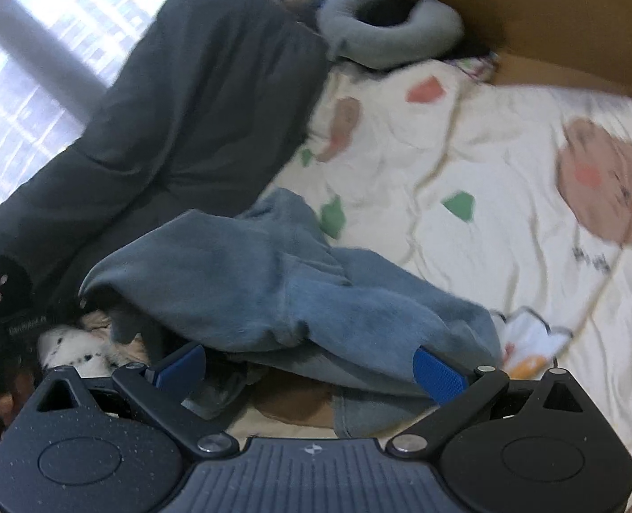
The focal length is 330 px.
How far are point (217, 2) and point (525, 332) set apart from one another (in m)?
0.767

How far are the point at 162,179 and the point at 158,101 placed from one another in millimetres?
163

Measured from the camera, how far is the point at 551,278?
28.0 centimetres

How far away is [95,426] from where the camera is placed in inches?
2.00

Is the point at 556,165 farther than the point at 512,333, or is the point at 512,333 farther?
the point at 556,165

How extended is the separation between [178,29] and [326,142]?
1.316 ft

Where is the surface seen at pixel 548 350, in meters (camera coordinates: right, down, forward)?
(0.213, 0.084, 0.239)

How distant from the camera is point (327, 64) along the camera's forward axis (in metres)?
0.622

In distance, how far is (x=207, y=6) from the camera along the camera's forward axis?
0.512 m

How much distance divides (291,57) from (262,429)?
26.56 inches

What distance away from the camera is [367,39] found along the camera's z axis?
0.517 metres

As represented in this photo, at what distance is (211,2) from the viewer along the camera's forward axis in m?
0.512

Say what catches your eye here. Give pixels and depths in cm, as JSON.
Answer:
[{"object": "dark grey padded quilt", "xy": [185, 100], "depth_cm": 55.3}, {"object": "cream cartoon-print bed sheet", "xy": [475, 145], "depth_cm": 43.2}]

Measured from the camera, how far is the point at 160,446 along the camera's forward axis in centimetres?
5.0

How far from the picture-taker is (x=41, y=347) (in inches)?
17.02

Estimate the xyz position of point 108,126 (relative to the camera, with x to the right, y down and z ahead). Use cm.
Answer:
(-40.8, -26.0, 52.3)

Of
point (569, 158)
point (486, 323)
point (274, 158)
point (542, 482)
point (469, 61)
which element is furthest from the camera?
point (274, 158)

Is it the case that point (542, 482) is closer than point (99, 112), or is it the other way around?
point (542, 482)
